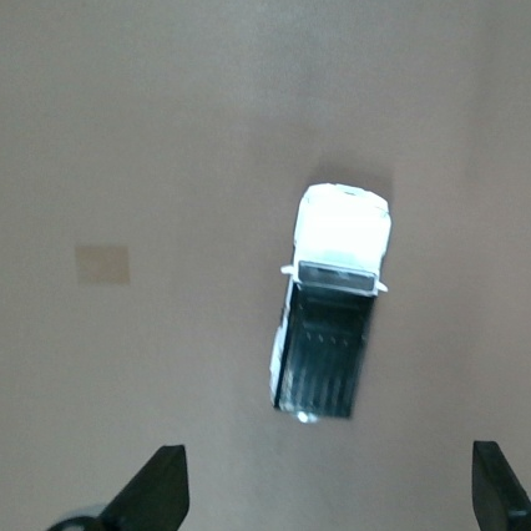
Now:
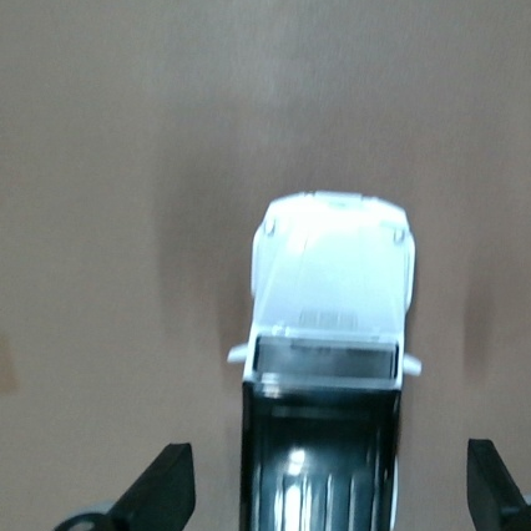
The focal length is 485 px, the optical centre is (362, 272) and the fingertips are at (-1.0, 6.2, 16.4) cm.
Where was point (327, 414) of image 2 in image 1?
[336, 304]
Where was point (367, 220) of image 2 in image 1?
[366, 203]
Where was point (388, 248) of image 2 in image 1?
[377, 222]
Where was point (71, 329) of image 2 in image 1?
[170, 247]
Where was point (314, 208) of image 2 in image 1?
[336, 193]
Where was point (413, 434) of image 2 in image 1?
[379, 322]
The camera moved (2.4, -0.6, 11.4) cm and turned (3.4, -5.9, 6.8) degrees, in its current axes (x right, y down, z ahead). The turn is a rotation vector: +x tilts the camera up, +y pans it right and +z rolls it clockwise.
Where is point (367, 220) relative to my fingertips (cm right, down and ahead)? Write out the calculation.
Same point in image 1: (366, 203)
Lens distortion: small
Without the rotation = (366, 203) rotated by (-3.4, 5.9, -6.8) degrees = (409, 229)
Disparity in x = 409 − 367 = 42 px
Pixels from centre = 409 − 362 = 47 px
Depth = (focal length × move right − pixels from centre × move ahead) / disparity = (485 × 2.4 − 47 × 11.4) / 42 = (1164 − 535.8) / 42 = 628.2 / 42 = 15.0 cm
Right of the camera = (x − centre x) × depth / focal length = (367 − 362) × 15.0 / 485 = 0.2 cm
Down from the camera = (y − centre y) × depth / focal length = (220 − 272) × 15.0 / 485 = -1.6 cm
Offset = (right, down, depth) − fingertips = (0.2, -1.6, 15.0) − (-1.0, 6.2, 16.4) = (1.2, -7.8, -1.4) cm
Between the fingers? no
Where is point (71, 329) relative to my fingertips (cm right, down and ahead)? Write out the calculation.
Same point in image 1: (170, 247)
Lens distortion: small
Without the rotation = (170, 247) rotated by (-3.4, 5.9, -6.8) degrees = (226, 295)
Disparity in x = 226 − 71 = 155 px
Pixels from centre = 226 − 362 = -136 px
Depth = (focal length × move right − pixels from centre × move ahead) / disparity = (485 × 2.4 − (-136) × 11.4) / 155 = (1164 − (-1550.4)) / 155 = 2714.4 / 155 = 17.5 cm
Right of the camera = (x − centre x) × depth / focal length = (71 − 362) × 17.5 / 485 = -10.5 cm
Down from the camera = (y − centre y) × depth / focal length = (329 − 272) × 17.5 / 485 = 2.1 cm
Offset = (right, down, depth) − fingertips = (-10.5, 2.1, 17.5) − (-1.0, 6.2, 16.4) = (-9.5, -4.1, 1.1) cm
Between the fingers? no
